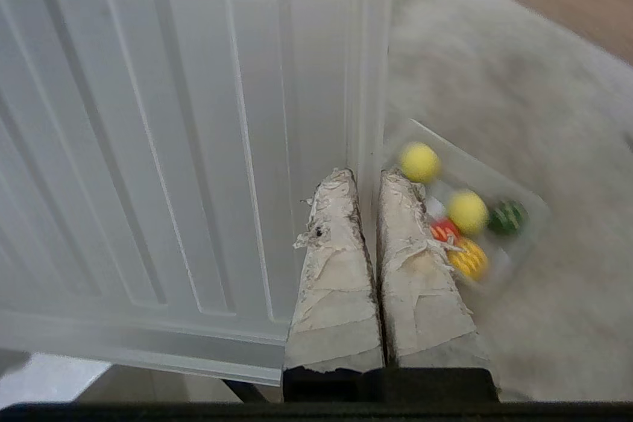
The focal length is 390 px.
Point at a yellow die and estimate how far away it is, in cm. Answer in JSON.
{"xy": [468, 258], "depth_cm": 62.3}
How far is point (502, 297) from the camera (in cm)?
64.1
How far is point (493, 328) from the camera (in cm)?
62.6
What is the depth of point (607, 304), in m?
0.623
